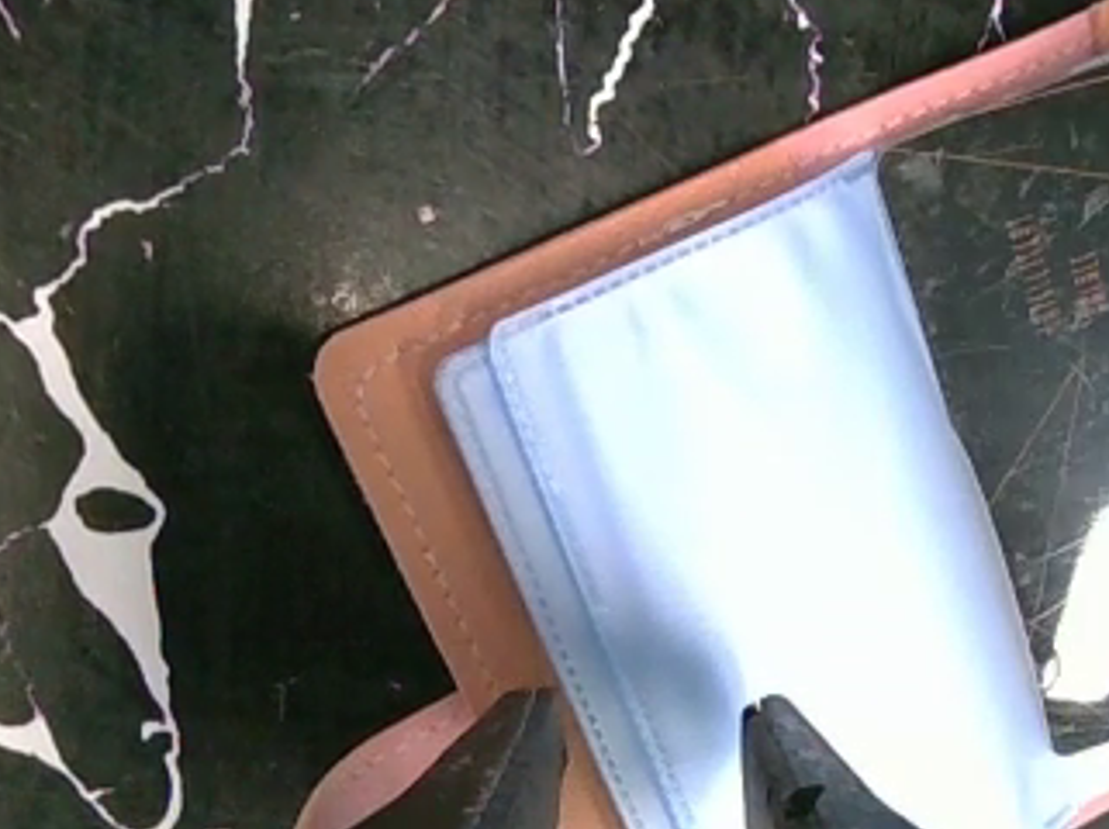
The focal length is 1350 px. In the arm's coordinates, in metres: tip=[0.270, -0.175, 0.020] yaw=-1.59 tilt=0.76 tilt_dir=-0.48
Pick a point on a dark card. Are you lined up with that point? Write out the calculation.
Dark card: at (1107, 236)
Spot straight below the gripper: (617, 704)
Error right in the image ~ 0.060 m
Error up in the image ~ 0.054 m
Image right, in the arm's axes = (cos(yaw), sin(yaw)) = (cos(-1.59), sin(-1.59)) = (-0.019, -1.000)
Image up, in the arm's axes = (-sin(yaw), cos(yaw)) = (1.000, -0.019)
Move = error right * image right + error up * image up = 0.060 * (-0.019, -1.000) + 0.054 * (1.000, -0.019) = (0.053, -0.061) m
Goal = tip + move = (0.270, -0.175) + (0.053, -0.061) = (0.323, -0.236) m
Distance to move = sqrt(0.053**2 + (-0.061)**2) = 0.081 m
Lined up (within 0.02 m)? 0.081 >= 0.02, so no
